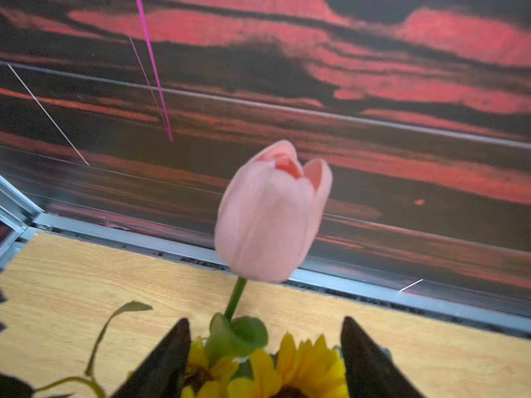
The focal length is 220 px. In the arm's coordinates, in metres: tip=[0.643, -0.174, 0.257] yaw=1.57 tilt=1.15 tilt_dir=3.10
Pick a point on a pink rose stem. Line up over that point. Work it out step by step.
Pink rose stem: pixel (143, 21)
Spot straight below the gripper: (246, 370)
Offset right in the image ≈ -0.075 m
Offset up in the image ≈ 0.144 m
Image right, in the arm's axes = (cos(yaw), sin(yaw)) = (cos(1.57), sin(1.57)) = (0.001, 1.000)
Image up, in the arm's axes = (-sin(yaw), cos(yaw)) = (-1.000, 0.001)
Move = offset right × image right + offset up × image up = -0.075 × (0.001, 1.000) + 0.144 × (-1.000, 0.001) = (-0.144, -0.075) m
Goal = tip + move = (0.643, -0.174) + (-0.144, -0.075) = (0.499, -0.249) m
Distance to move = √((-0.144)² + (-0.075)²) = 0.162 m
Lined up already (within 0.02 m)? 0.162 ≥ 0.02, so no
